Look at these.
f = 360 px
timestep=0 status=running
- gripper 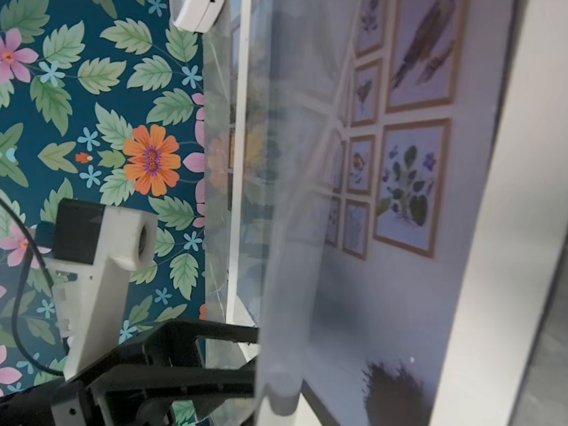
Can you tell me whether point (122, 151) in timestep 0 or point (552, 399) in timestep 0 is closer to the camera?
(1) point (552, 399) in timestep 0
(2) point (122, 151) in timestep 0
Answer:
(1)
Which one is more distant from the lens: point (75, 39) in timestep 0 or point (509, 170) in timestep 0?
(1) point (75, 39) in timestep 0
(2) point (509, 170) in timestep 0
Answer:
(1)
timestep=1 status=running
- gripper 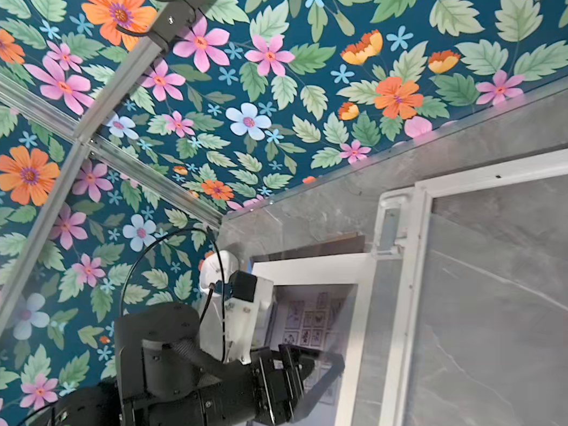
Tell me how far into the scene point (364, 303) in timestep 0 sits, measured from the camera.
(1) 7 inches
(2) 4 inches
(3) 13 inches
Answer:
(1)
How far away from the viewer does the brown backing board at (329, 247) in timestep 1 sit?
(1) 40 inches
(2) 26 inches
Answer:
(2)
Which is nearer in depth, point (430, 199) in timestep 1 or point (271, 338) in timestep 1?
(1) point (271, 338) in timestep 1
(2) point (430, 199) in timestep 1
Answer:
(2)
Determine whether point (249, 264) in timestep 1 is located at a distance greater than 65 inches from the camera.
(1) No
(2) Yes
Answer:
(1)
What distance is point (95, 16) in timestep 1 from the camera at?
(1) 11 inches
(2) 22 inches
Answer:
(2)
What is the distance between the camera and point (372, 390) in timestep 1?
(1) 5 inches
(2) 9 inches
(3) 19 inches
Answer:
(3)
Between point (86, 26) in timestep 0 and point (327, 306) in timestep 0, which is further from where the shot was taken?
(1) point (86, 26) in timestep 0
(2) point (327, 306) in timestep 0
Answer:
(1)
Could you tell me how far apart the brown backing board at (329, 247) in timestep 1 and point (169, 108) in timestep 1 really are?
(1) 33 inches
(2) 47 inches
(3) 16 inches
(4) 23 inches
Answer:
(3)
